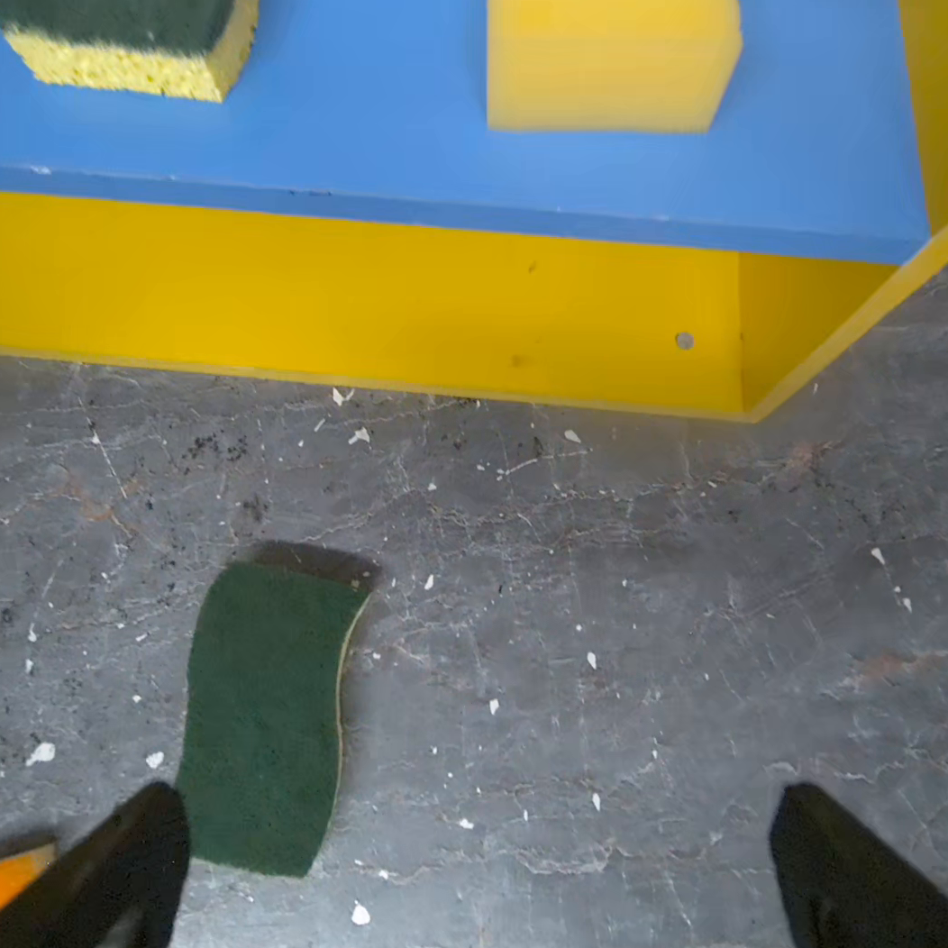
Query: In the camera image, is it false that the yellow sponge at (614, 28) isn't on the dark-green sponge at (259, 768)'s left?
(a) yes
(b) no
Result: (b)
Query: To put the yellow sponge at (614, 28) on the opposite side of the wavy sponge at (121, 5) in the camera's view, should it be moved left or right?
(a) left
(b) right
Result: (a)
Query: With y measured upward from the image's bottom edge, which of the yellow sponge at (614, 28) or the dark-green sponge at (259, 768) comes first when sorting by y ascending?
(a) the yellow sponge
(b) the dark-green sponge
Result: (b)
Query: If this scene were split into depth-ordered layers for compositing, would the layer for the yellow sponge at (614, 28) sit above the layer for the dark-green sponge at (259, 768)?
(a) yes
(b) no
Result: (a)
Query: When packing items in order from the camera's right side to its left side, would the gripper be packed before the dark-green sponge at (259, 768)?
(a) yes
(b) no
Result: (a)
Query: Suppose the wrist-camera picture is spun 180 degrees. Of the dark-green sponge at (259, 768) or the wavy sponge at (121, 5), which ends up closer to the image's top?
(a) the dark-green sponge
(b) the wavy sponge
Result: (a)
